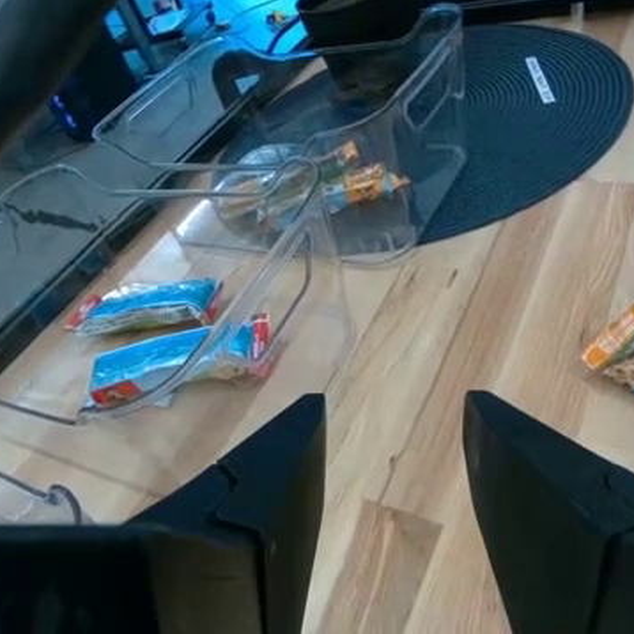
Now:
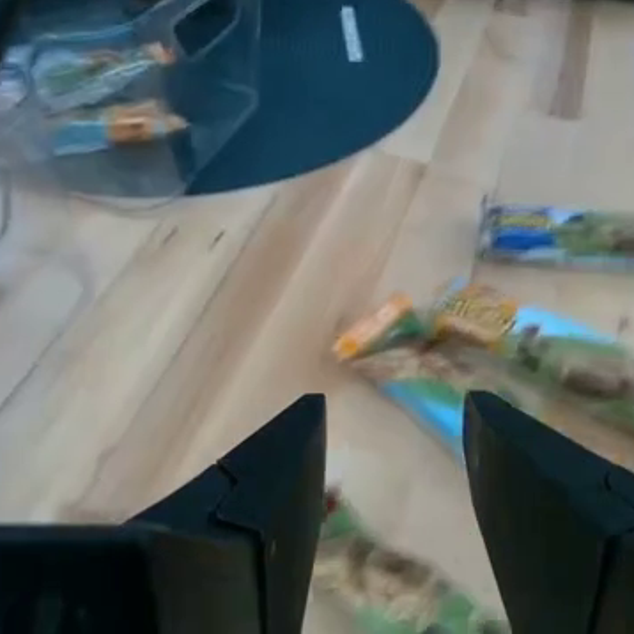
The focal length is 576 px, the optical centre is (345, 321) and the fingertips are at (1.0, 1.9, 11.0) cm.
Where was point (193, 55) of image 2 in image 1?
[417, 126]
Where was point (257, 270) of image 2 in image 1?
[494, 299]
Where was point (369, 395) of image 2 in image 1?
[625, 398]
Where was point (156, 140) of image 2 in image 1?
[385, 200]
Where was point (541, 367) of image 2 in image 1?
out of view
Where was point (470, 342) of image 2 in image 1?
out of view
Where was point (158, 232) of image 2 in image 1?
[400, 278]
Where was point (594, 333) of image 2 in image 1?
out of view
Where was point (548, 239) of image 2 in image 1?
out of view
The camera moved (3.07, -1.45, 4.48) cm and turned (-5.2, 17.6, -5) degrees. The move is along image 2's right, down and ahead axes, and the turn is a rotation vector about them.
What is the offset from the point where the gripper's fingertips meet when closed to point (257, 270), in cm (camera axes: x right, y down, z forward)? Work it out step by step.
Same point in image 1: (494, 299)
Lens distortion: small
Without the rotation = (494, 299) rotated by (5.2, -17.6, 5) degrees = (318, 253)
Disparity in x = 318 - 257 = 61 px
Pixels from centre = 318 - 345 = -27 px
Depth = (focal length * move right - pixels from centre * move ahead) / disparity = (576 * 3.07 - (-27) * 4.48) / 61 = (1768.32 - (-120.96)) / 61 = 1889.28 / 61 = 31.0 cm
Right of the camera = (x - centre x) * depth / focal length = (257 - 345) * 31.0 / 576 = -4.7 cm
Down from the camera = (y - centre y) * depth / focal length = (270 - 321) * 31.0 / 576 = -2.7 cm
Offset = (right, down, depth) - fingertips = (-4.7, -2.7, 31.0) - (1.0, 1.9, 11.0) = (-5.7, -4.6, 20.0) cm
Between the fingers? no
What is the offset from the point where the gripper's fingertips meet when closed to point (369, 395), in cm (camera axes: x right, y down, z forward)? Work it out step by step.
Same point in image 1: (625, 398)
Lens distortion: small
Without the rotation = (625, 398) rotated by (5.2, -17.6, 5) degrees = (423, 355)
Disparity in x = 423 - 369 = 54 px
Pixels from centre = 423 - 345 = 78 px
Depth = (focal length * move right - pixels from centre * move ahead) / disparity = (576 * 3.07 - 78 * 4.48) / 54 = (1768.32 - 349.44) / 54 = 1418.88 / 54 = 26.3 cm
Right of the camera = (x - centre x) * depth / focal length = (369 - 345) * 26.3 / 576 = 1.1 cm
Down from the camera = (y - centre y) * depth / focal length = (395 - 321) * 26.3 / 576 = 3.4 cm
Offset = (right, down, depth) - fingertips = (1.1, 3.4, 26.3) - (1.0, 1.9, 11.0) = (0.1, 1.5, 15.3) cm
Between the fingers? no
